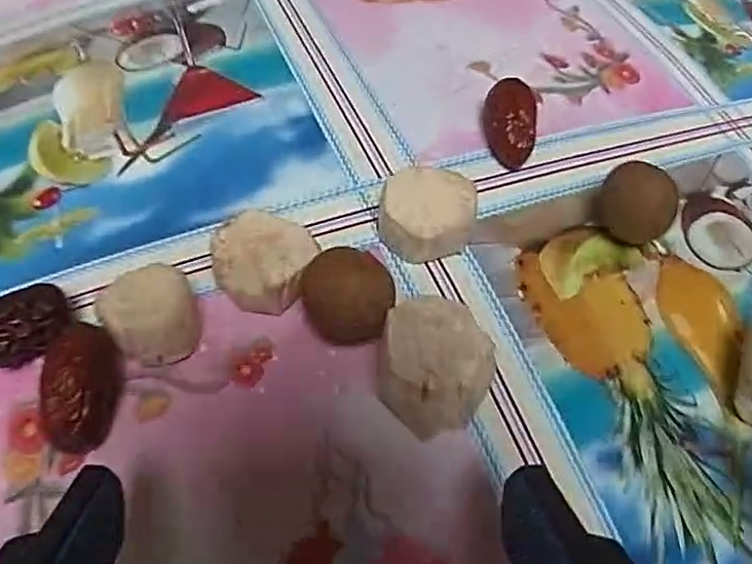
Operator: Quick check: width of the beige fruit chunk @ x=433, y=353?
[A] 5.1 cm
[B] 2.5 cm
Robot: [B] 2.5 cm
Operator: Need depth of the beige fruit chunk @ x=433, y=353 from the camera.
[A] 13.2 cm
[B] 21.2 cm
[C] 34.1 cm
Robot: [A] 13.2 cm
